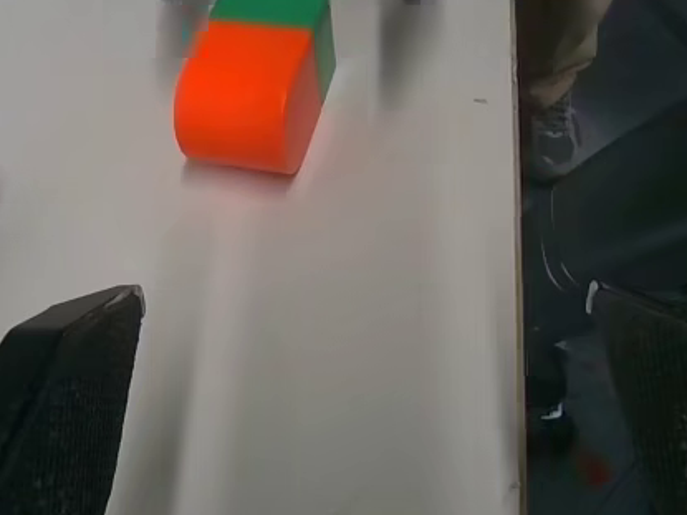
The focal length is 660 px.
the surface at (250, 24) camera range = 6.9in
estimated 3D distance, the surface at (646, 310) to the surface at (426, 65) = 5.4in
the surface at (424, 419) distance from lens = 5.9in
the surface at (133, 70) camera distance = 8.6in
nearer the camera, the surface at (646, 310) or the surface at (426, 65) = The surface at (646, 310)
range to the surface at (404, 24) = 8.6in
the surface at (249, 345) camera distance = 6.4in
